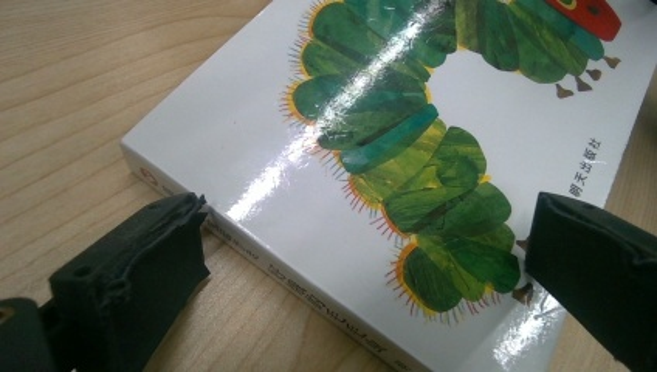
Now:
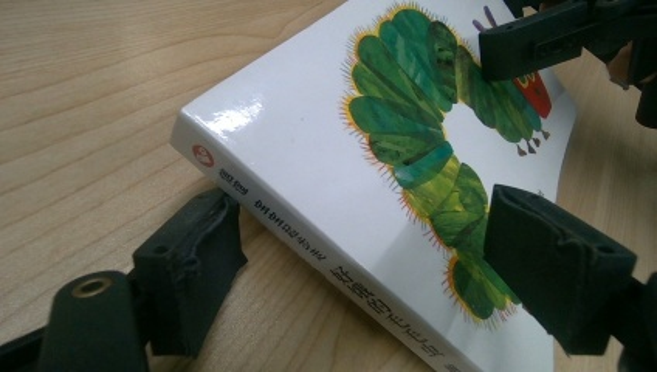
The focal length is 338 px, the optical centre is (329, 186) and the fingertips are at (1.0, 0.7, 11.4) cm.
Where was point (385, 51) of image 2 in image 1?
[350, 16]
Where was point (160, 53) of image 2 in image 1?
[132, 39]
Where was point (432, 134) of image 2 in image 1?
[407, 100]
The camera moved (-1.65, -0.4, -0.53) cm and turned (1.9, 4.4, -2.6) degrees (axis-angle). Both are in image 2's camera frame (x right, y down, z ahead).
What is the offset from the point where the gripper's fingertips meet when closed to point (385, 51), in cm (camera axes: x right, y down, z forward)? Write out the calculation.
Same point in image 1: (350, 16)
Lens distortion: small
Corrected for the turn = (350, 16) rotated by (-1.9, -4.4, 2.6) degrees = (331, 31)
Disparity in x = 331 - 385 = -54 px
Pixels from centre = 331 - 329 = 2 px
Depth = (focal length · move right - pixels from centre · move ahead) / disparity = (338 · (-1.65) - 2 · (-0.53)) / (-54) = (-557.7 - (-1.06)) / (-54) = -556.64 / (-54) = 10.3 cm
Right of the camera = (x - centre x) · depth / focal length = (385 - 329) · 10.3 / 338 = 1.7 cm
Down from the camera = (y - centre y) · depth / focal length = (51 - 186) · 10.3 / 338 = -4.1 cm
Offset = (right, down, depth) - fingertips = (1.7, -4.1, 10.3) - (1.0, 0.7, 11.4) = (0.7, -4.8, -1.1) cm
Between the fingers? no
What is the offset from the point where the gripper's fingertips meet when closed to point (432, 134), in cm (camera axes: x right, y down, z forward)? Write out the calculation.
Same point in image 1: (407, 100)
Lens distortion: small
Corrected for the turn = (407, 100) rotated by (-1.9, -4.4, 2.6) degrees = (383, 116)
Disparity in x = 383 - 432 = -49 px
Pixels from centre = 383 - 329 = 54 px
Depth = (focal length · move right - pixels from centre · move ahead) / disparity = (338 · (-1.65) - 54 · (-0.53)) / (-49) = (-557.7 - (-28.62)) / (-49) = -529.08 / (-49) = 10.8 cm
Right of the camera = (x - centre x) · depth / focal length = (432 - 329) · 10.8 / 338 = 3.3 cm
Down from the camera = (y - centre y) · depth / focal length = (134 - 186) · 10.8 / 338 = -1.7 cm
Offset = (right, down, depth) - fingertips = (3.3, -1.7, 10.8) - (1.0, 0.7, 11.4) = (2.3, -2.4, -0.6) cm
Between the fingers? no
